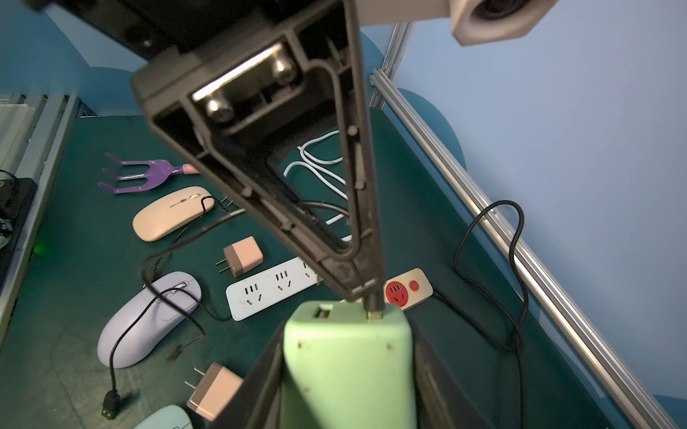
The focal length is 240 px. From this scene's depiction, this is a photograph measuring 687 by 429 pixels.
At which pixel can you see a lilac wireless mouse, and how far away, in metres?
(145, 319), 0.283 metres

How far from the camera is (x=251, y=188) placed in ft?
0.263

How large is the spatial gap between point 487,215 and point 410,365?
49.0 centimetres

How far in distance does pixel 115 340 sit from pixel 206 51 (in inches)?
14.02

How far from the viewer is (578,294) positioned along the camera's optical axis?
0.399 metres

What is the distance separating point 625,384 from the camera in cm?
33.4

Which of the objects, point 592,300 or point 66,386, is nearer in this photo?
point 66,386

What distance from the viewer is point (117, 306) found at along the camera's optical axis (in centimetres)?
31.3

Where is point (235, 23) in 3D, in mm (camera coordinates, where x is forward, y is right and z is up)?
(68, -31, 47)

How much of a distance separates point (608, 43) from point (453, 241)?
366mm

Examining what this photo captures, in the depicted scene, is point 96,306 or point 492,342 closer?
point 96,306

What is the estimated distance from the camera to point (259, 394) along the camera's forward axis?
0.224 ft

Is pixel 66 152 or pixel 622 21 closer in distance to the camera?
pixel 622 21

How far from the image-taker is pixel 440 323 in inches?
15.98

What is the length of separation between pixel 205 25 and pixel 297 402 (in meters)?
0.107

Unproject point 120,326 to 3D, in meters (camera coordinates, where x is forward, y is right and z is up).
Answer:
(0.281, -0.261, -0.136)

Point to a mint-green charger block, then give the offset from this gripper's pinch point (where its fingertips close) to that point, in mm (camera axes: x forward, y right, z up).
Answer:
(349,368), offset (-18, -3, 2)

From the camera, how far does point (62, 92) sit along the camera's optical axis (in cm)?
49.1

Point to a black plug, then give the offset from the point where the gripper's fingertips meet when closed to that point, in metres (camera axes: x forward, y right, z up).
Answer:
[374,303], offset (-0.009, 0.006, 0.017)

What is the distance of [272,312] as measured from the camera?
351 mm
